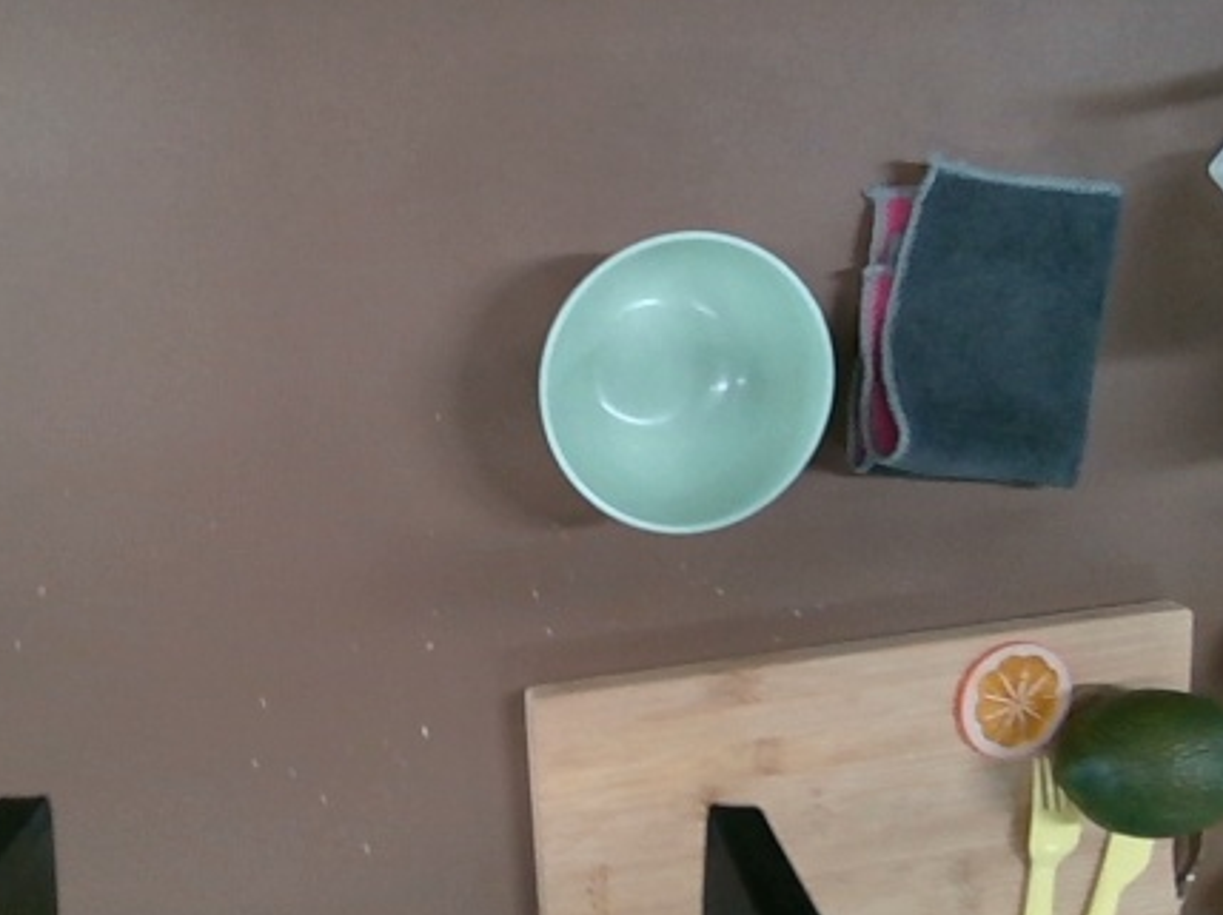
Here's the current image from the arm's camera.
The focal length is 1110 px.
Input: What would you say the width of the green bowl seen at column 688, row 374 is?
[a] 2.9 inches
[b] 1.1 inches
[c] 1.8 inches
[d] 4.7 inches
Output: d
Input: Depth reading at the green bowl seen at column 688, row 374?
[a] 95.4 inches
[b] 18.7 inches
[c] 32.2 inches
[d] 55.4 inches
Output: b
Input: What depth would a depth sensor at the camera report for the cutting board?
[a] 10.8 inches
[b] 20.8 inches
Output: b
